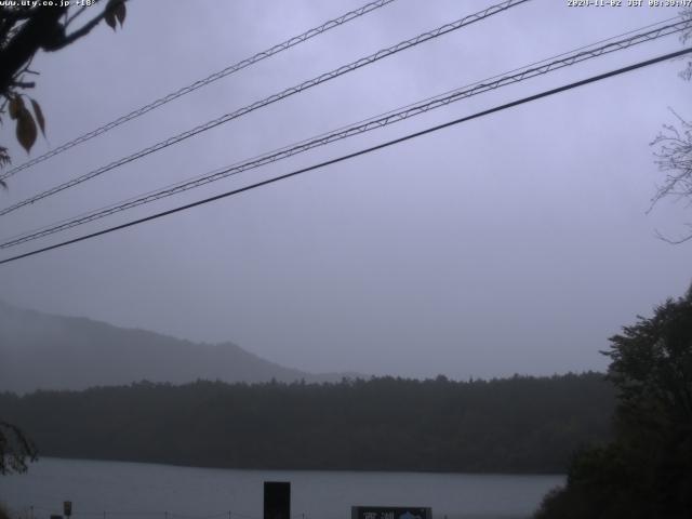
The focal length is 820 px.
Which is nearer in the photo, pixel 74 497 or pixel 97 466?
pixel 74 497

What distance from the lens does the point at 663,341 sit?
23.3m

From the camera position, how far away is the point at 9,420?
241 feet

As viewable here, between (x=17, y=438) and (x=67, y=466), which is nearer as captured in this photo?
(x=17, y=438)

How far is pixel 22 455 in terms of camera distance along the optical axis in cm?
1777

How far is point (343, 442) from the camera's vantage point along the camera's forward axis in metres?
79.1

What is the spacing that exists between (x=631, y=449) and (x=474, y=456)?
50040 millimetres

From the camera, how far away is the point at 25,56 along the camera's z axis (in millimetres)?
3250

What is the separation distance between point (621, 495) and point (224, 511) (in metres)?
21.5

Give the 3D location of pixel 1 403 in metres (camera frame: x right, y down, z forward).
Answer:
(-32.82, 13.76, 77.69)

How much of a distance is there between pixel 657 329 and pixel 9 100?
22.6m

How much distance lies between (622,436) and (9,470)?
17054 mm

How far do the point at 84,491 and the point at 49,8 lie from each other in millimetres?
45916

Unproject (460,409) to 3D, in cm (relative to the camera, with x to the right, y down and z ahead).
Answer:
(1092, 1433, 7800)

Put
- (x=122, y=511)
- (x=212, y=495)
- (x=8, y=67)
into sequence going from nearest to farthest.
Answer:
(x=8, y=67), (x=122, y=511), (x=212, y=495)

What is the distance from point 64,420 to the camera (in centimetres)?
7819

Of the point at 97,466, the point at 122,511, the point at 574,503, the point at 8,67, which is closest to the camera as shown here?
the point at 8,67

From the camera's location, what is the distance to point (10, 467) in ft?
64.4

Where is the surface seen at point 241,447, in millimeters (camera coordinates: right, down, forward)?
(-10169, 18283, 79438)

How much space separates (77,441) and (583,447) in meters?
60.9

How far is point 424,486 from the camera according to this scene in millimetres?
51469

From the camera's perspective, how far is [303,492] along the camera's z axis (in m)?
45.4

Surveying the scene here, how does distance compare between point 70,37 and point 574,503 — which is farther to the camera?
point 574,503
